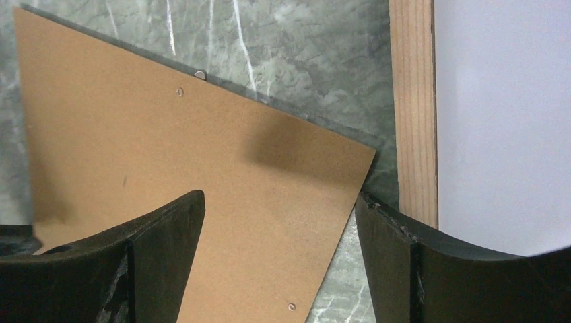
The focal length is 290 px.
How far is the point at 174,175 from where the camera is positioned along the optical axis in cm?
20.5

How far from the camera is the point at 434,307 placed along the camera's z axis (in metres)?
0.068

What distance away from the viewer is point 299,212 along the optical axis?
0.169 m

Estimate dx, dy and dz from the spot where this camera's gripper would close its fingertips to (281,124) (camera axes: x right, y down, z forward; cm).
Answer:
(0.1, -3.8, 1.0)

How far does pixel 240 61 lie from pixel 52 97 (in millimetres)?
194

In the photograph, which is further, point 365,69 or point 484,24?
point 365,69

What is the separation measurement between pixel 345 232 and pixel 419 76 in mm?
88

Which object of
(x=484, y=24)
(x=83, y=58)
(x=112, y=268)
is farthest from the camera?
(x=83, y=58)

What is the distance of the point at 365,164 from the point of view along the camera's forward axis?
0.146m

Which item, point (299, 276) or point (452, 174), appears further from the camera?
point (299, 276)

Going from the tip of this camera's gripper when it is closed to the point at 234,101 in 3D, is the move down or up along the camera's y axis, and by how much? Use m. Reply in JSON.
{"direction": "up", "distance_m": 0.053}

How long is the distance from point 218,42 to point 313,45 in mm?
58

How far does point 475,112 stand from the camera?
12.0cm

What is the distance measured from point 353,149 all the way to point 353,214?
3.6 cm

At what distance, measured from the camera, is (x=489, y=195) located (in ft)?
0.411

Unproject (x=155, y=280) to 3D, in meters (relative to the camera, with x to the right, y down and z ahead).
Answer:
(-0.045, 0.040, 0.095)

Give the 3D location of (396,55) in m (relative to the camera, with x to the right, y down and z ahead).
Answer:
(0.045, -0.044, 0.122)

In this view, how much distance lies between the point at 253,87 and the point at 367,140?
0.069 m

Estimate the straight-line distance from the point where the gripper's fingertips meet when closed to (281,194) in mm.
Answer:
22

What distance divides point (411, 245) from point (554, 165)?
8.0 centimetres

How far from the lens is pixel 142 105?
0.664 ft

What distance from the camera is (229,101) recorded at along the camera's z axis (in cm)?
17.1

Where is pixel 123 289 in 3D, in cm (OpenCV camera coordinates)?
(-4.5, 3.5, 7.8)

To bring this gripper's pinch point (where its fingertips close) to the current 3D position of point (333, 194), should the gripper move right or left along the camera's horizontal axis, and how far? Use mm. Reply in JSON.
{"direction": "right", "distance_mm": 29}

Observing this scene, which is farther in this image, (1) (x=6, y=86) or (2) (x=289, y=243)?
(1) (x=6, y=86)

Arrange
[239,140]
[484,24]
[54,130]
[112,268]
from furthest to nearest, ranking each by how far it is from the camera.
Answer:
[54,130]
[239,140]
[484,24]
[112,268]

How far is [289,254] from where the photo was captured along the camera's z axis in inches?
7.05
